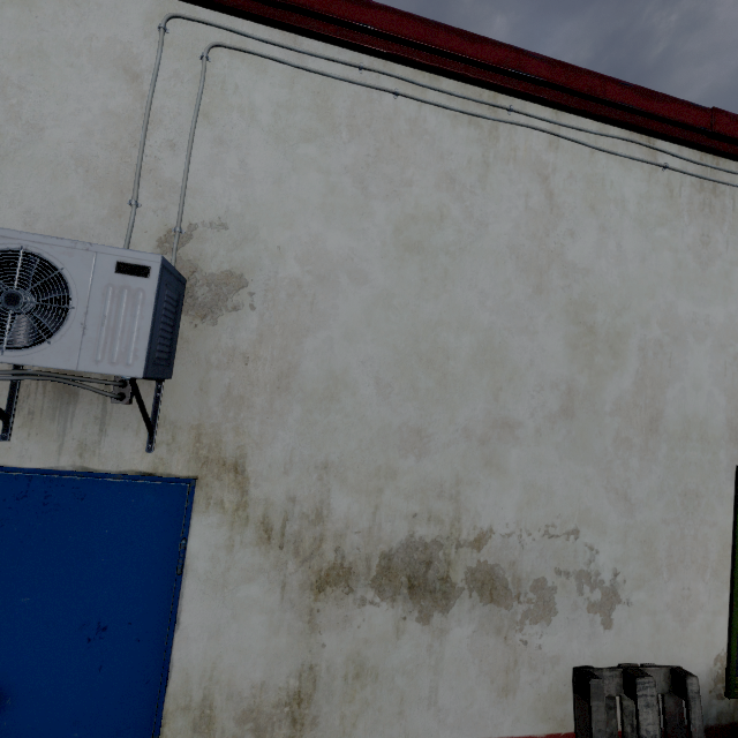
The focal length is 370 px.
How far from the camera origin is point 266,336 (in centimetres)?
207

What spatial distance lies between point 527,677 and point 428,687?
644 millimetres

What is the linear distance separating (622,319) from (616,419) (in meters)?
0.68

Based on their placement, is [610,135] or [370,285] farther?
[610,135]

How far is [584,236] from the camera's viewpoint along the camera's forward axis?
250 centimetres

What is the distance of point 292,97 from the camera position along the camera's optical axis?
216 cm

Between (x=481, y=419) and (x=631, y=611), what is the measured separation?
1660 millimetres

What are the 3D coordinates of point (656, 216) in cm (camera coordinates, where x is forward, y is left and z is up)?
(262, -204, 109)

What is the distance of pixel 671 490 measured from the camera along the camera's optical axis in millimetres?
2541

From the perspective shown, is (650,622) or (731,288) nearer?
(650,622)

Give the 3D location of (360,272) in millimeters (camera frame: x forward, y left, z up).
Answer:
(2189, 51, 571)

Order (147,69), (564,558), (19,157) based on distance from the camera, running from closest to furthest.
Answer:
(19,157)
(147,69)
(564,558)

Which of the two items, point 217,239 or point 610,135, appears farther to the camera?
point 610,135

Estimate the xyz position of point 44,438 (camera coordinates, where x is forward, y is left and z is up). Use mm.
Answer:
(1841, 1619, -348)

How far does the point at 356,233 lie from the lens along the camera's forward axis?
220 cm

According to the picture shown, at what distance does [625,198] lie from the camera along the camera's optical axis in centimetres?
258

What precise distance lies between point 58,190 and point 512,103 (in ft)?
8.98

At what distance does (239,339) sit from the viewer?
80.4 inches

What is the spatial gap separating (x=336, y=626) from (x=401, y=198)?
2524 millimetres

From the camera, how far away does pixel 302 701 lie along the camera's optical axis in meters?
2.02

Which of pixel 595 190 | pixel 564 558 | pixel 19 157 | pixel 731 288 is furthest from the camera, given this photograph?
pixel 731 288

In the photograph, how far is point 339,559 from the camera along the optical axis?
2092 millimetres

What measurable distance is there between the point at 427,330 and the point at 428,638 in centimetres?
182
